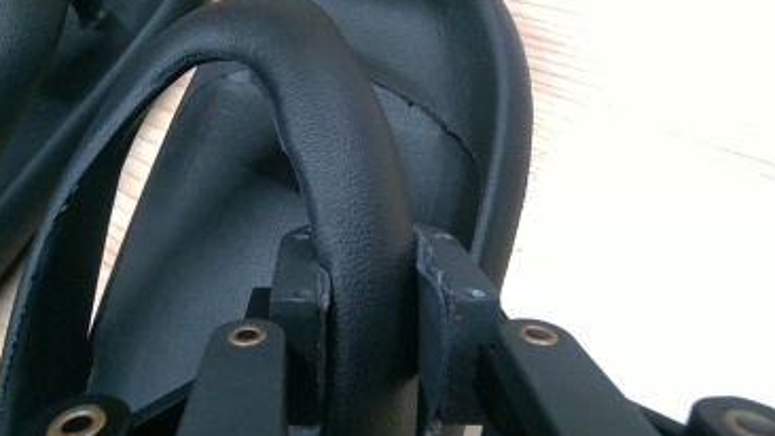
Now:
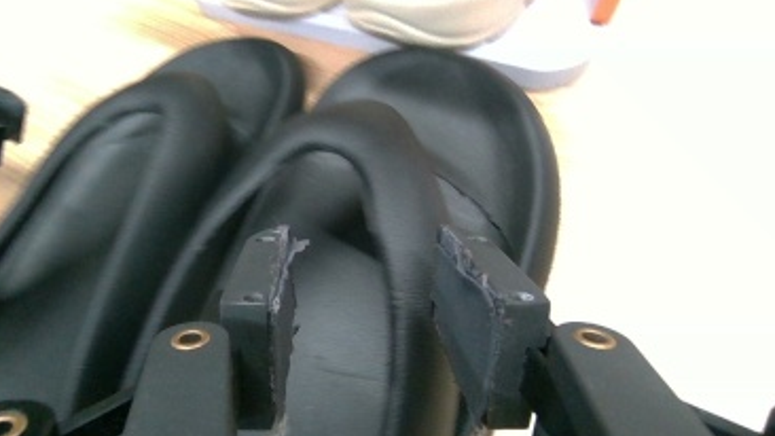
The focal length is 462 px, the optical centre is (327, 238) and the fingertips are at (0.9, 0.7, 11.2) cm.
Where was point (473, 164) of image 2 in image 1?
[419, 64]
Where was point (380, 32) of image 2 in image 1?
out of view
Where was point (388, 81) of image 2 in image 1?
out of view
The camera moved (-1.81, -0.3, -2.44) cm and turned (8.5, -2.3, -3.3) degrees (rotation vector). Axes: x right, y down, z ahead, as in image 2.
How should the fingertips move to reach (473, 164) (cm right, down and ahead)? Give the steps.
Same point in image 1: (419, 64)
Lens distortion: small
Without the rotation = (419, 64) rotated by (-8.5, 2.3, 3.3) degrees = (442, 143)
Disparity in x = 442 - 473 = -31 px
Pixels from centre = 442 - 327 = 115 px
Depth = (focal length * move right - pixels from centre * move ahead) / disparity = (462 * (-1.81) - 115 * (-2.44)) / (-31) = (-836.22 - (-280.6)) / (-31) = -555.62 / (-31) = 17.9 cm
Right of the camera = (x - centre x) * depth / focal length = (473 - 327) * 17.9 / 462 = 5.7 cm
Down from the camera = (y - centre y) * depth / focal length = (164 - 238) * 17.9 / 462 = -2.9 cm
From the fingertips = (right, down, depth) - fingertips = (5.7, -2.9, 17.9) - (0.9, 0.7, 11.2) = (4.8, -3.6, 6.7) cm
Would closing now pinch that exact spot? no
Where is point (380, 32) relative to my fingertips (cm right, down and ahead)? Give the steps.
Same point in image 1: out of view, so can't triangulate
Depth: about 20.8 cm
Right of the camera = (x - centre x) * depth / focal length = (380 - 327) * 20.8 / 462 = 2.4 cm
Down from the camera = (y - centre y) * depth / focal length = (32 - 238) * 20.8 / 462 = -9.3 cm
From the fingertips = (right, down, depth) - fingertips = (2.4, -9.3, 20.8) - (0.9, 0.7, 11.2) = (1.5, -10.0, 9.6) cm
Would closing now pinch that exact spot? no
